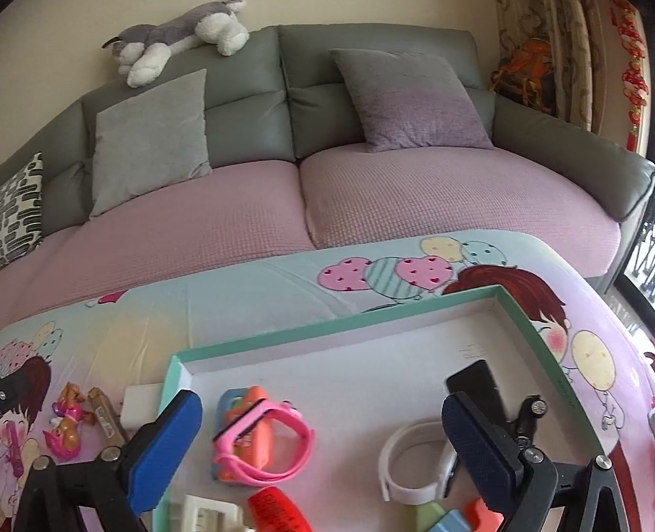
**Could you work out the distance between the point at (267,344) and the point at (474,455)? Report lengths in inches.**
I get 6.9 inches.

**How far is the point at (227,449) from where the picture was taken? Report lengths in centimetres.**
Somewhere near 13.2 centimetres.

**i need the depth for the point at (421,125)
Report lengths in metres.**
About 0.691 metres.

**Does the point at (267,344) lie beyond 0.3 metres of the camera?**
No

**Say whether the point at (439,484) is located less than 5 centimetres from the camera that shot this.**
No

